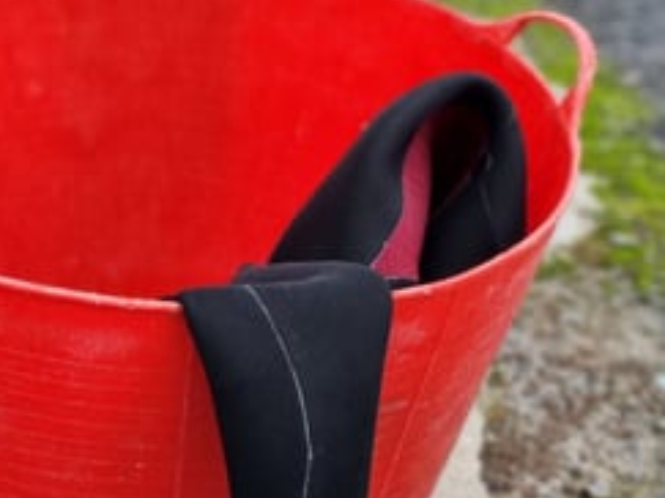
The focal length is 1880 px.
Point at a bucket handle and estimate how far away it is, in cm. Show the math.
Location: (573, 34)
Opposite edges: (518, 15), (589, 91)
Size in pixels = √((589 − 518)² + (91 − 15)²) = 104 px
Real size ≈ 7.5 cm
Distance from the camera = focal length × real size ÷ size in pixels = 1880 × 7.5 ÷ 104 = 135.6 cm
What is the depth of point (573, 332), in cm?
166.4
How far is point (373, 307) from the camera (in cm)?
105.1
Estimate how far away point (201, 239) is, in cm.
158.2
